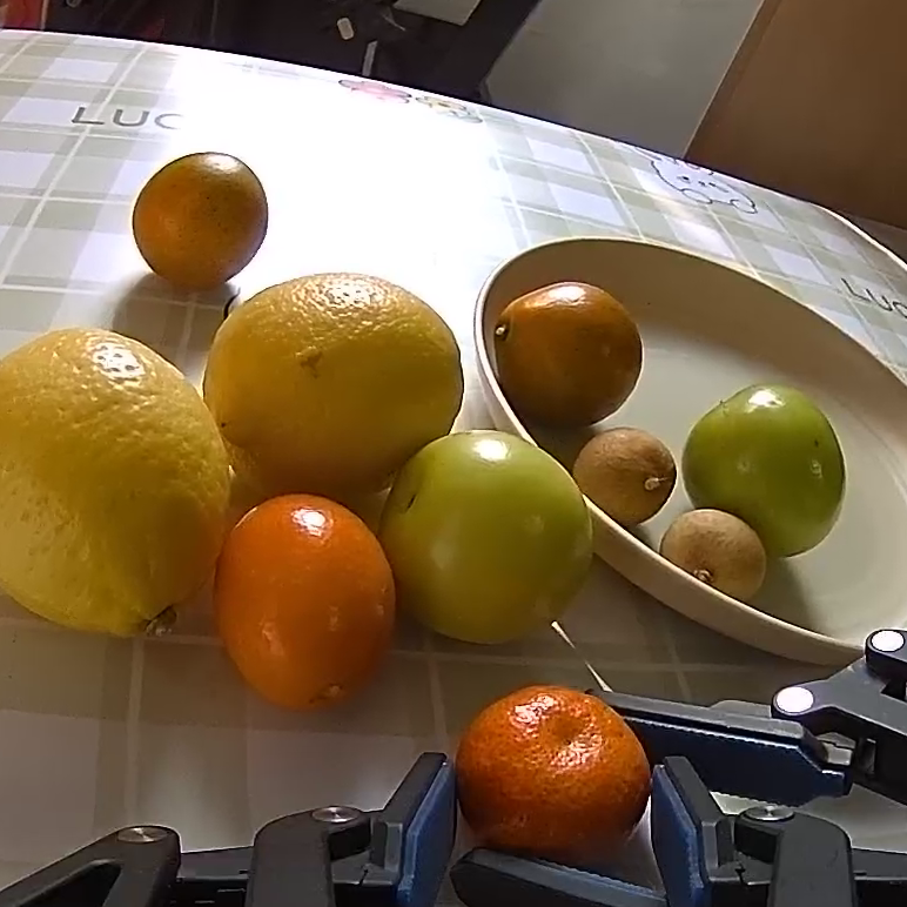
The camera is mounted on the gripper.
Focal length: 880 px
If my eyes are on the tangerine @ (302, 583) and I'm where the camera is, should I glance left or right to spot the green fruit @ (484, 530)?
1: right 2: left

1

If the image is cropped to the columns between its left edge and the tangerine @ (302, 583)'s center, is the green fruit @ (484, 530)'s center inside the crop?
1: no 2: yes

1

